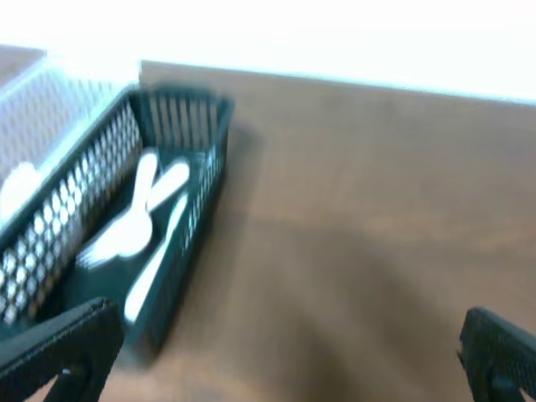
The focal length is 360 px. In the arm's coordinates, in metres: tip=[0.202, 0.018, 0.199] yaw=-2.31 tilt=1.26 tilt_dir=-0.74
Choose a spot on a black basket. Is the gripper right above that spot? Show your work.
Black basket: at (183, 115)
Spot straight below the gripper: below the picture
Error right in the picture ≈ -0.123 m
Error up in the picture ≈ 0.326 m
Picture right, in the arm's axes = (cos(yaw), sin(yaw)) = (cos(-2.31), sin(-2.31)) = (-0.674, -0.739)
Picture up, in the arm's axes = (-sin(yaw), cos(yaw)) = (0.739, -0.674)
Move = error right * picture right + error up * picture up = -0.123 * (-0.674, -0.739) + 0.326 * (0.739, -0.674) = (0.324, -0.129) m
Goal = tip + move = (0.202, 0.018) + (0.324, -0.129) = (0.526, -0.111) m
Length of the move = sqrt(0.324^2 + (-0.129)^2) = 0.349 m
Lined up (within 0.02 m)? 0.349 >= 0.02, so no
